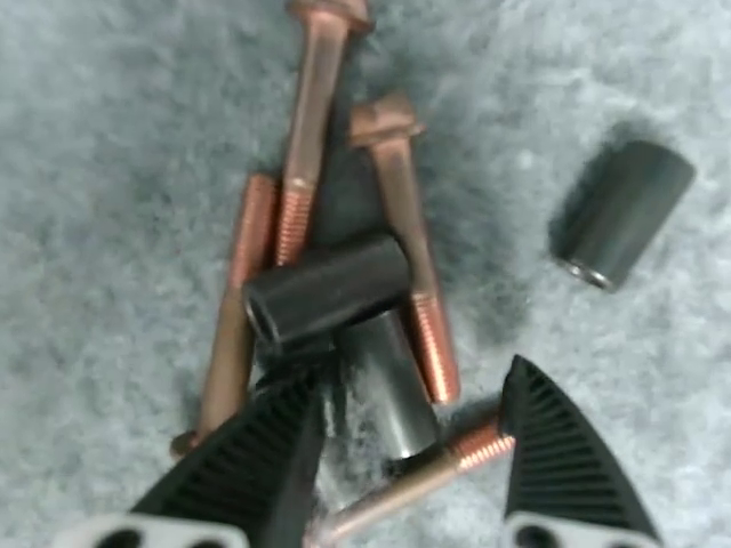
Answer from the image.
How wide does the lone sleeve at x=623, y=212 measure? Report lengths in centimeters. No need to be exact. A gripper closing on the lone sleeve at x=623, y=212 needs an opening of about 2 cm.
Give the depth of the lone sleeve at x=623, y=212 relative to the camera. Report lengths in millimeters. The camera is separated from the lone sleeve at x=623, y=212 by 116 mm.
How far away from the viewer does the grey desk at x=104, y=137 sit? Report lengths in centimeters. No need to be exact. The z-distance from the camera to the grey desk at x=104, y=137 is 12 cm.
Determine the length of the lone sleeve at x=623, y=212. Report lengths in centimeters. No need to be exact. The actual length of the lone sleeve at x=623, y=212 is close to 3 cm.
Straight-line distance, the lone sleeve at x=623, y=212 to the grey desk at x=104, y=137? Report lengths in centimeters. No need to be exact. Measured in 3D, the distance from the lone sleeve at x=623, y=212 to the grey desk at x=104, y=137 is 12 cm.
